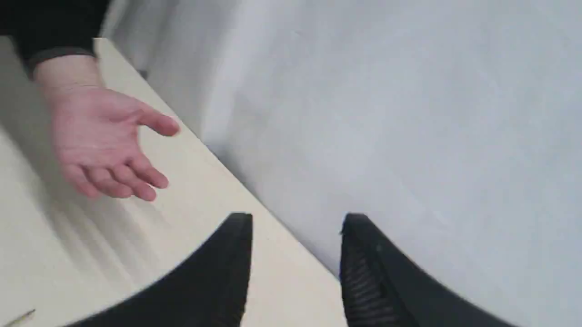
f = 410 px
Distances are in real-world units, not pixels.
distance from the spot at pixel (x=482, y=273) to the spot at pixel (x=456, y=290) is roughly 0.05 m
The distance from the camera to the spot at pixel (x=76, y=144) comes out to 0.42 m.
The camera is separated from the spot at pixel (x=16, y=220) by 0.47 m.
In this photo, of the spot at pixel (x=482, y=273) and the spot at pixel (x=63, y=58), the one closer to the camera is the spot at pixel (x=63, y=58).
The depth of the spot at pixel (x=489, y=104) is 0.48 m.
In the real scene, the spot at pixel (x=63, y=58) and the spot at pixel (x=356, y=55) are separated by 0.36 m, point to point.
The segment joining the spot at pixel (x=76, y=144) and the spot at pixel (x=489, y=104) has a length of 0.46 m.
